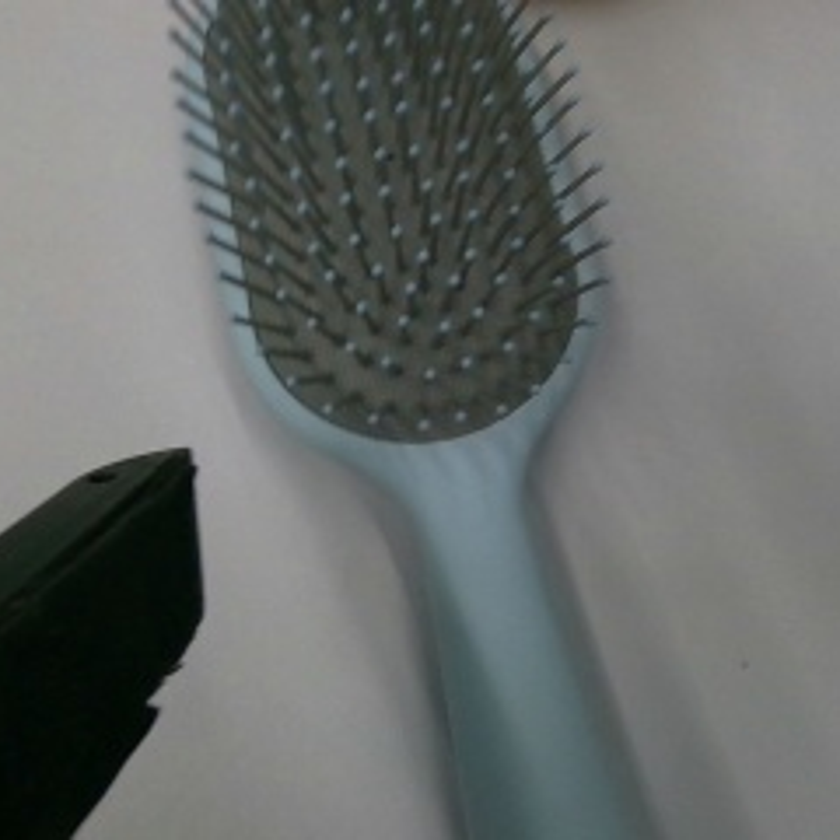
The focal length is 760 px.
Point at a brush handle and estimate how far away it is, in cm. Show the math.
Location: (537, 754)
Opposite edges: (442, 675), (587, 650)
Size in the image = √((587 - 442)² + (675 - 650)²) = 147 px
True size ≈ 2.9 cm
Distance = focal length · true size / size in the image = 760 · 2.9 / 147 = 15.0 cm
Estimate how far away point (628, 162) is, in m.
0.17
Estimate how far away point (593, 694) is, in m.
0.15
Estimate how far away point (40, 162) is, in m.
0.16
